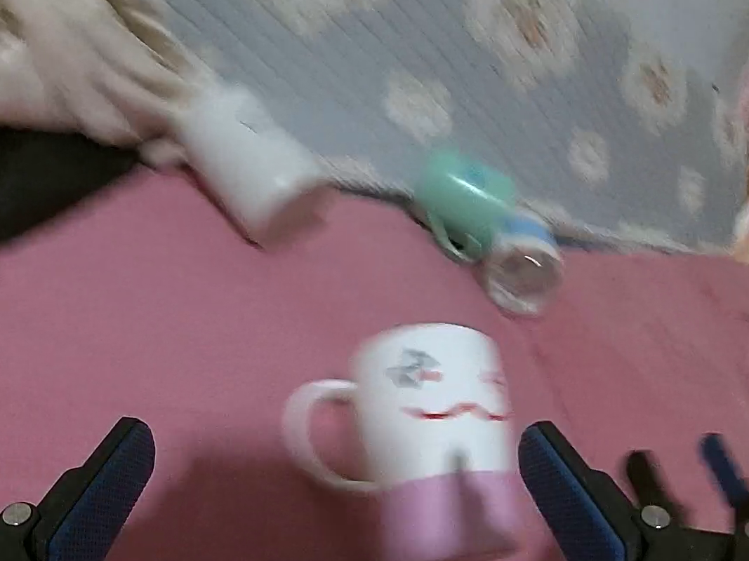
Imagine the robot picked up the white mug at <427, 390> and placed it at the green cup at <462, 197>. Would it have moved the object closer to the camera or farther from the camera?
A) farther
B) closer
A) farther
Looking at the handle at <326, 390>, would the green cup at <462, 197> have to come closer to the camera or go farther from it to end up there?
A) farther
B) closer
B) closer
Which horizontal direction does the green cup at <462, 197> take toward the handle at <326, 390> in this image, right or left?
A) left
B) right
A) left
